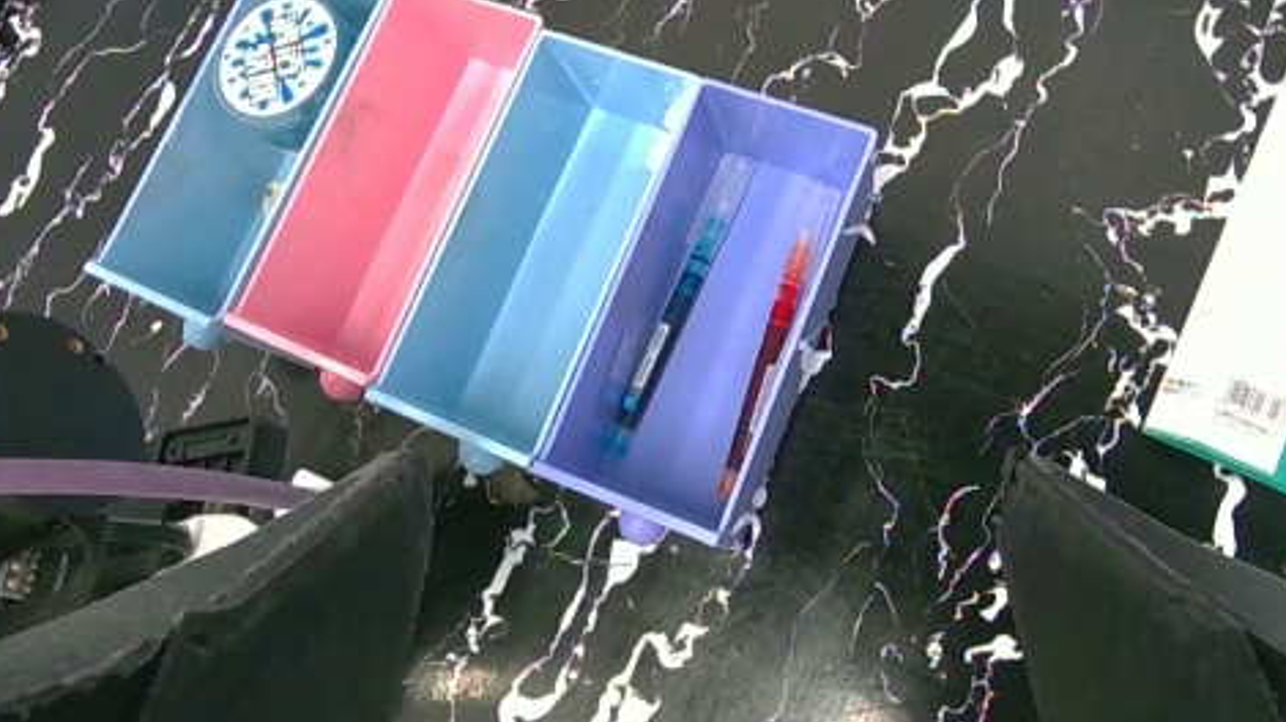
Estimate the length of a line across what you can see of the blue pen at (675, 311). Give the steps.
Physical size ≈ 14.4 cm
Endpoints: (615, 453), (742, 156)
Size in the image = √((742 − 615)² + (453 − 156)²) = 323 px
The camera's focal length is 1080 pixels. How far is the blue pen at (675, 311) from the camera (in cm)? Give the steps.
Depth = focal length × physical size / size in the image = 1080 × 14.4 / 323 = 48.1 cm
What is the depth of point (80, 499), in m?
0.264
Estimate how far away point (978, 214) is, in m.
0.466
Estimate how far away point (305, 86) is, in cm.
45.5
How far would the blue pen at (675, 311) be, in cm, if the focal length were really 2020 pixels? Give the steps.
Depth = focal length × physical size / size in the image = 2020 × 14.4 / 323 = 90.1 cm
